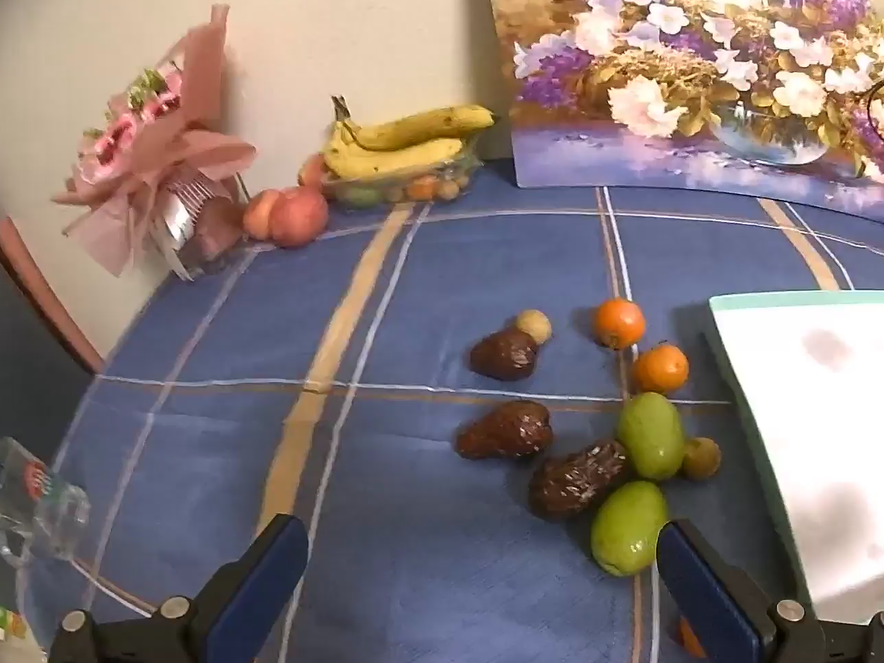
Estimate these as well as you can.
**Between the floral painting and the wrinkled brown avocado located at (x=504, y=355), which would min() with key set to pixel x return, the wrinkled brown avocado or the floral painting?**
the wrinkled brown avocado

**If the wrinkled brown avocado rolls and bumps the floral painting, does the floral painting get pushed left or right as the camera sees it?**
right

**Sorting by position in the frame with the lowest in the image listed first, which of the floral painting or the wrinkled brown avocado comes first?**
the wrinkled brown avocado

